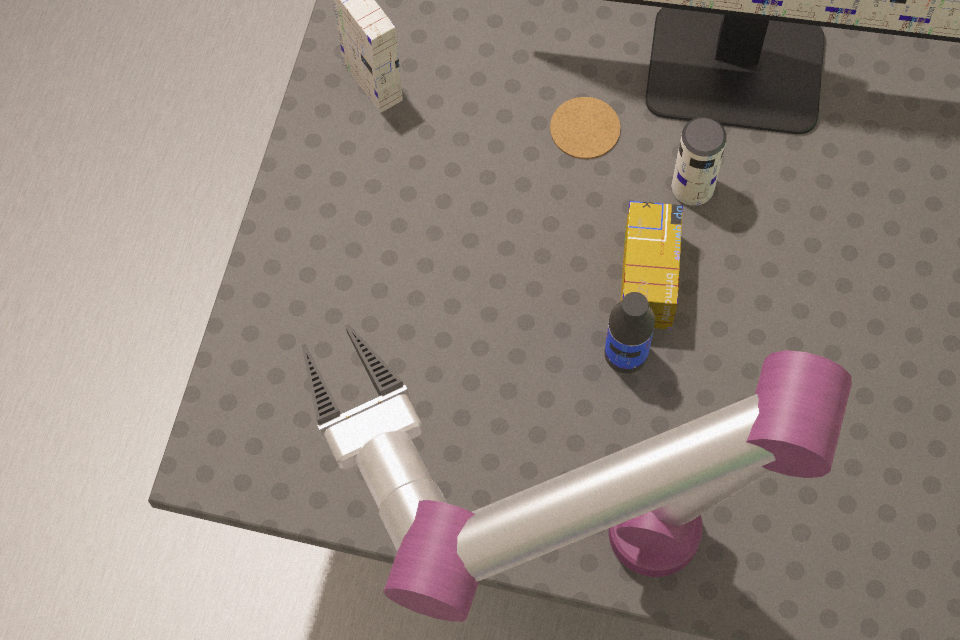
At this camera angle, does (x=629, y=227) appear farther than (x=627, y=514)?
Yes

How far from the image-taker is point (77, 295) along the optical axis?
2929 millimetres

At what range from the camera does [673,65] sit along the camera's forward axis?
2.151m

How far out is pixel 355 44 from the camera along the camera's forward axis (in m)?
2.059

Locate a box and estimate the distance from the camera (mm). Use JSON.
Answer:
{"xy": [370, 50], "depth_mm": 2012}

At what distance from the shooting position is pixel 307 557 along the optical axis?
2.734 metres

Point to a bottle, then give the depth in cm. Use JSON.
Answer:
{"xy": [629, 333], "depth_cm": 189.3}

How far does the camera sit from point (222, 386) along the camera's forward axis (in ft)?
6.528

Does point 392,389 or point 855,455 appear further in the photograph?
point 855,455

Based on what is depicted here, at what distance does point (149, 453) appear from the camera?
9.219 feet

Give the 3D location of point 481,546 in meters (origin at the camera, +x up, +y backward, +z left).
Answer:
(-0.202, -1.493, -0.001)

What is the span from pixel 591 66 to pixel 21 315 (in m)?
1.248

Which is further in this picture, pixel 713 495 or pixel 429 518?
pixel 713 495

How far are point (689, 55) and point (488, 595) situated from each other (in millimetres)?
993

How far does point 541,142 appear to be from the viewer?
2.119m

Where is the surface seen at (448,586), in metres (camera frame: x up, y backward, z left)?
(-0.237, -1.485, 0.028)

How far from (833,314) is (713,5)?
402 mm

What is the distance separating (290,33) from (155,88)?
27.2 centimetres

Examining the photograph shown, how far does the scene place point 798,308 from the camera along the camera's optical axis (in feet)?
6.636
